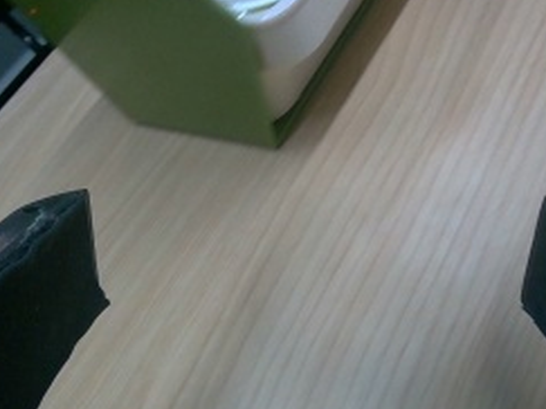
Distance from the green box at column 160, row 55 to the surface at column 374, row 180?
The straight-line distance between the surface at column 374, row 180 and the green box at column 160, row 55 is 9.7 centimeters.

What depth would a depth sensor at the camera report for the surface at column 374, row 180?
In camera coordinates, the surface at column 374, row 180 has a depth of 17.7 centimeters.

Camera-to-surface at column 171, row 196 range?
The camera sees the surface at column 171, row 196 at a depth of 23.1 centimeters.

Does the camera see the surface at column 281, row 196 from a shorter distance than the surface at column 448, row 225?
No

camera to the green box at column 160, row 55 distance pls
The range from the camera to the green box at column 160, row 55 is 19.2 centimeters.

